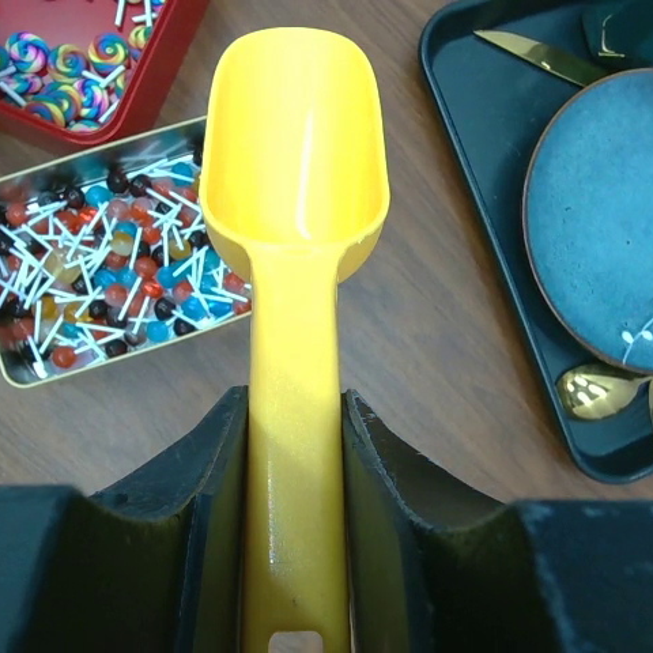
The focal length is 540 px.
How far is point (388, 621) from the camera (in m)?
0.066
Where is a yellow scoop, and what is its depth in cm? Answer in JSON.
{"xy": [294, 187], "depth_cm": 18.7}
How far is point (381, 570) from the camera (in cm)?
6.5
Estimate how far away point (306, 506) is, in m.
0.114
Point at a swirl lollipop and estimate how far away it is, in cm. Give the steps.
Position in the image: (109, 51)
Edge pixels: (92, 62), (124, 41)
Span in pixels = √((124 − 92)² + (62 − 41)²) = 38 px
Actual span ≈ 2.5 cm
Distance = focal length × actual span / span in pixels = 540 × 2.5 / 38 = 35.5 cm
